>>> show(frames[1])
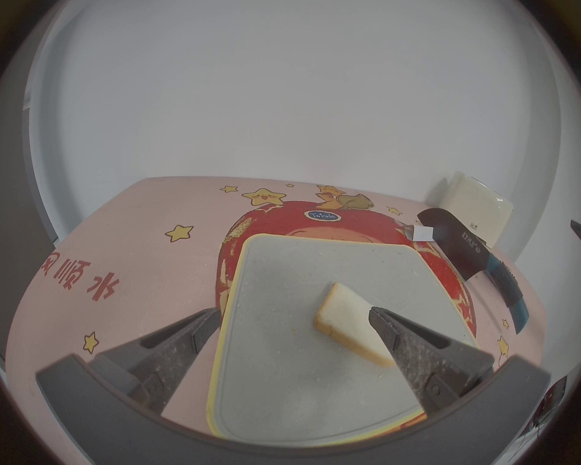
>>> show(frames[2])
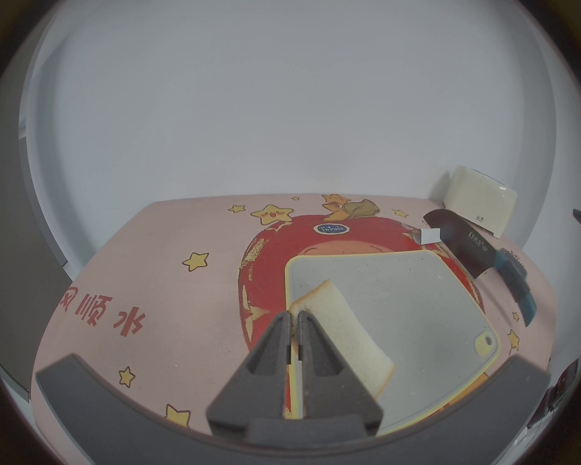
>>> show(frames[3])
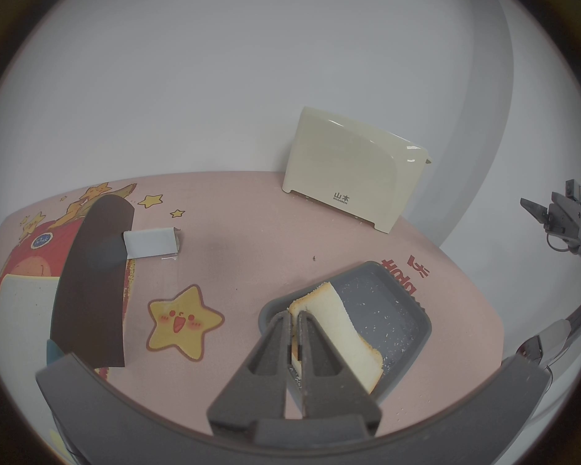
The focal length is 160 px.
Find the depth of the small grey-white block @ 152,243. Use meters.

0.124

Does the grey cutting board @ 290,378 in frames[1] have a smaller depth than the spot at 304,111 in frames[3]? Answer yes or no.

Yes

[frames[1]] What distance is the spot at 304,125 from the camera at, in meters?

0.310

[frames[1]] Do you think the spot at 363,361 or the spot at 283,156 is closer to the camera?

spot at 363,361

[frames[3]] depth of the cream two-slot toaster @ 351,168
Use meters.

0.233

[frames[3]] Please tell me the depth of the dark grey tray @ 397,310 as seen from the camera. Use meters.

0.142

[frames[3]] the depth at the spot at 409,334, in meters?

0.120

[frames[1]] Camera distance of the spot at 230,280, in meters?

0.120

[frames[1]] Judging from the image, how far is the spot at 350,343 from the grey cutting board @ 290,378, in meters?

0.040

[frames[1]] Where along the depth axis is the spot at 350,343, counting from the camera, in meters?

0.080

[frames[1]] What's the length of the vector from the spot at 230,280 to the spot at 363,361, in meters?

0.107

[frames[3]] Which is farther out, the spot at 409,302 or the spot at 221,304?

spot at 409,302

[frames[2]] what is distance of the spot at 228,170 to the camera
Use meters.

0.379

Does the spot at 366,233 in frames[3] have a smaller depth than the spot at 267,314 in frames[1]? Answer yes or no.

No

